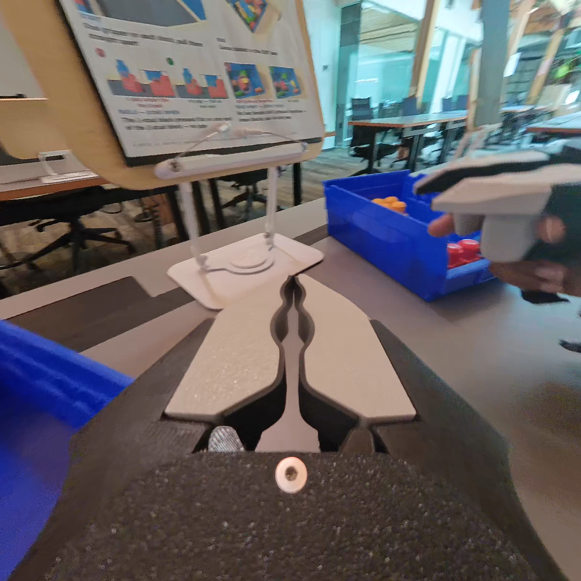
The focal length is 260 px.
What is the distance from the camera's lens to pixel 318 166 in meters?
4.79

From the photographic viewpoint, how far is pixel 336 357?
7.8cm

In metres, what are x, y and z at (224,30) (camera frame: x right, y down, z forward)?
(-0.075, -0.302, 0.309)

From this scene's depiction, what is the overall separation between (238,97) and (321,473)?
39.6cm

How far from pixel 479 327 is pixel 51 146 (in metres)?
1.75

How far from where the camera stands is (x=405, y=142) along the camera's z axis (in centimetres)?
384.0

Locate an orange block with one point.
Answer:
(389, 201)

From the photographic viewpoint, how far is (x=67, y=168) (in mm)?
1291

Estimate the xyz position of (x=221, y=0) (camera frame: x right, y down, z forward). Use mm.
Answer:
(-77, -330, 304)

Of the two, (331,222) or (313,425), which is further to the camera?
(331,222)

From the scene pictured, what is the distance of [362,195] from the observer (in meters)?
0.54

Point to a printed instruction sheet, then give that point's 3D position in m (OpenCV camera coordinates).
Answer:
[200,70], at (-0.098, -0.247, 0.299)

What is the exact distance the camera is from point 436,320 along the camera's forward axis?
1.033 feet

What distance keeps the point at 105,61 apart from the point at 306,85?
0.25 m

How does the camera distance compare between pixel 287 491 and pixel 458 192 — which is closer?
pixel 287 491

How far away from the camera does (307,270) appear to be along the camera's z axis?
0.42m

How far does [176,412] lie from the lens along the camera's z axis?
0.06m

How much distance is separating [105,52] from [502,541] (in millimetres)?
388

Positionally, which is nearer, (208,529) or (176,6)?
(208,529)
